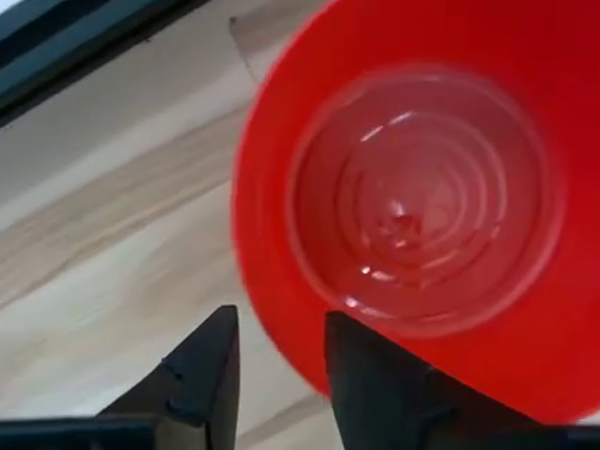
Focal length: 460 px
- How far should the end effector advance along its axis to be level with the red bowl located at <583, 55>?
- approx. 4.2 cm
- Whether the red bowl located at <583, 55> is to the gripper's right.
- yes
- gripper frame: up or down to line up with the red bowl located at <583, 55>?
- up
